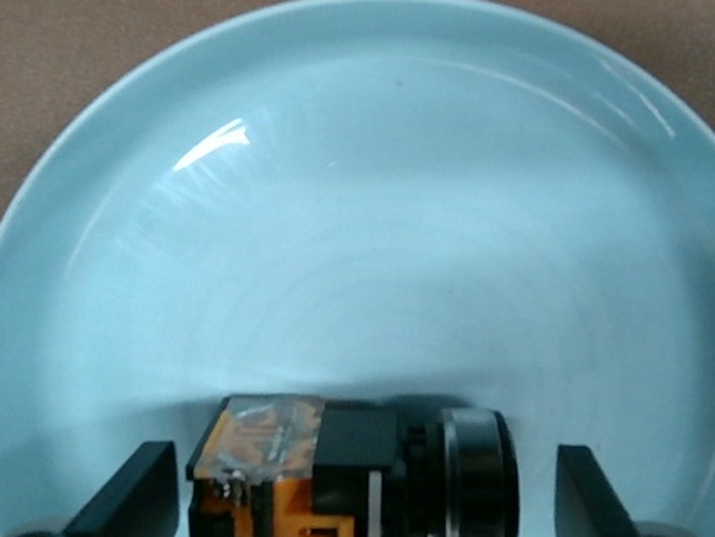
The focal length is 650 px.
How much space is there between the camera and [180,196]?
147 millimetres

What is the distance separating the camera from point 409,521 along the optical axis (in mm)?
138

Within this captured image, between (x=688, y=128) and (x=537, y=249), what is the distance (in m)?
0.041

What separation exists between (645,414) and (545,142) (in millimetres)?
71

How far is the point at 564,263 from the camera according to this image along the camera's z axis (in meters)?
0.147

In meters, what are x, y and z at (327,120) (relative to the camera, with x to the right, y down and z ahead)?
(-0.006, -0.032, 0.141)

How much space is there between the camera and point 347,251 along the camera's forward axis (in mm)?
150

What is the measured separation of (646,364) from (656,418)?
0.047ft

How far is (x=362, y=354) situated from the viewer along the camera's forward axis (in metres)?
0.156

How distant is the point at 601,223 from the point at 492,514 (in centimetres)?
6.7

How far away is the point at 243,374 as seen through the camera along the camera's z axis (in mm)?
160

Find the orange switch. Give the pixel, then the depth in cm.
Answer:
(352, 500), 13.3 cm

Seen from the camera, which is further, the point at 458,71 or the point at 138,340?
the point at 138,340

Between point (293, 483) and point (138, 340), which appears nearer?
point (293, 483)

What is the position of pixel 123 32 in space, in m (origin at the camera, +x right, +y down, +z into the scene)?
(-0.052, -0.052, 0.146)

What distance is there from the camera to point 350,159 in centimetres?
14.4

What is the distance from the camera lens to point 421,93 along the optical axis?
138mm
